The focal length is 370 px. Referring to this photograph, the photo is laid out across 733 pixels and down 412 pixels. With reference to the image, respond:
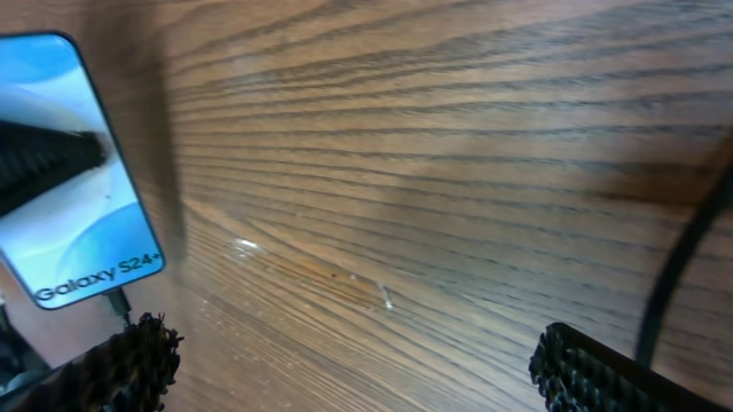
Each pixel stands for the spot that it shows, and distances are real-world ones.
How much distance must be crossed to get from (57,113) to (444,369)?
238 millimetres

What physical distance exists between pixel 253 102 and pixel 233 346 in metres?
0.18

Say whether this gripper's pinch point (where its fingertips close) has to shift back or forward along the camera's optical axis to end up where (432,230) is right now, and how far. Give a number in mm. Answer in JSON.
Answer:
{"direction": "forward", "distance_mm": 64}

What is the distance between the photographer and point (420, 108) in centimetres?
14.8

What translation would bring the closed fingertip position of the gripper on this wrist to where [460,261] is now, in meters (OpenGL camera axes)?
(0.041, 0.011, -0.061)

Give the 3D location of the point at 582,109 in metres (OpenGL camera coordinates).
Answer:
(0.070, 0.030, -0.118)

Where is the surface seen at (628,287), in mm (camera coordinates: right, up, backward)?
(89, -28, -124)

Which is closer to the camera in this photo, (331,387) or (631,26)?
(631,26)

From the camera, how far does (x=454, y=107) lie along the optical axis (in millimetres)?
140

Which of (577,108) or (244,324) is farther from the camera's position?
(244,324)

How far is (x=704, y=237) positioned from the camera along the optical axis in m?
0.11

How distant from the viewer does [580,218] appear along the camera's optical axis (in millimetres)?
126

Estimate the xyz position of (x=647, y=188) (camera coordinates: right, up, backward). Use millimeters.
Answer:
(88, 5, -114)

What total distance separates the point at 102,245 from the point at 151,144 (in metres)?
0.08

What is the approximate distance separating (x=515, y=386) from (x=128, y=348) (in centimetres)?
14.6

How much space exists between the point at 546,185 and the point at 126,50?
0.28m

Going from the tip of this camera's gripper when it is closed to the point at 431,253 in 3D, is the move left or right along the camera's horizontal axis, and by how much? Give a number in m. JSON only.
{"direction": "right", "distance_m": 0.030}

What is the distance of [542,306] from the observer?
14.1cm

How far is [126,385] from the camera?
2.95 inches

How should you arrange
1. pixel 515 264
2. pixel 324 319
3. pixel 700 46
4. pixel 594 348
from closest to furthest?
pixel 594 348
pixel 700 46
pixel 515 264
pixel 324 319

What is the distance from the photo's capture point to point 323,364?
222 millimetres

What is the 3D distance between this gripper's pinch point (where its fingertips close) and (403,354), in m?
0.10

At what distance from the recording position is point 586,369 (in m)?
0.08

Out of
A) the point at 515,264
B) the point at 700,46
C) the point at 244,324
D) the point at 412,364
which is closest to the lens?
the point at 700,46

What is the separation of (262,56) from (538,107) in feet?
0.43

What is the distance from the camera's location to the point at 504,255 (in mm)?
144

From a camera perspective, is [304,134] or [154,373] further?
[304,134]
